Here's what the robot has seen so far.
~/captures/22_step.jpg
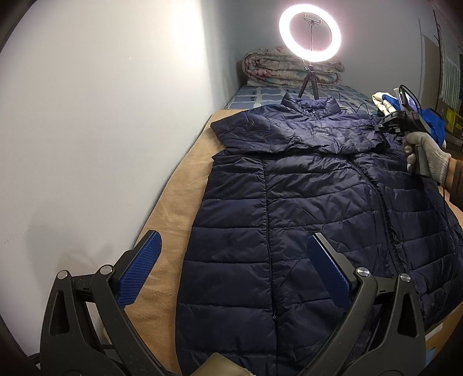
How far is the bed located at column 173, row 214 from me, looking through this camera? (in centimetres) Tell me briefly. 29.1 cm or so.
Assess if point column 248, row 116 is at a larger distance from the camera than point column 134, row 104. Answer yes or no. yes
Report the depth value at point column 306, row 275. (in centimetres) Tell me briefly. Roughly 17.7 cm.
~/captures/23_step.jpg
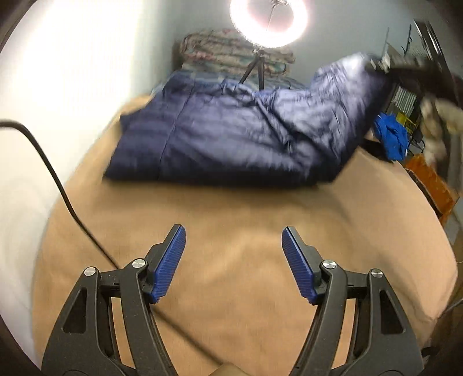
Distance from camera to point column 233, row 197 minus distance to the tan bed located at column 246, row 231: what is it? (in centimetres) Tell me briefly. 3.1 cm farther.
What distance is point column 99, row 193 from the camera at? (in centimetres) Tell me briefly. The camera is 17.1 cm from point column 99, row 193.
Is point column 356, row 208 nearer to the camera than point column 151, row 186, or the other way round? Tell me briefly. That would be point column 151, row 186.
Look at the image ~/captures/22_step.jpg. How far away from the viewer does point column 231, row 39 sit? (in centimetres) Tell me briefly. Looks like 84.3 cm.
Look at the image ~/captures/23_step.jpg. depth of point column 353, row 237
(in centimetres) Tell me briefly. 18.8 cm, roughly.
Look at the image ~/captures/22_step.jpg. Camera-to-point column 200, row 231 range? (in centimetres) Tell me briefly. Depth: 24.6 cm.
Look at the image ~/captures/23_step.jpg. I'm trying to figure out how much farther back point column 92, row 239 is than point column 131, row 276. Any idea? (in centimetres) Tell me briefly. The gap is 6.7 cm.
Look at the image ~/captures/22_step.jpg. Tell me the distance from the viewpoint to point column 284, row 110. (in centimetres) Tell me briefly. Point column 284, row 110 sits about 53.8 cm away.
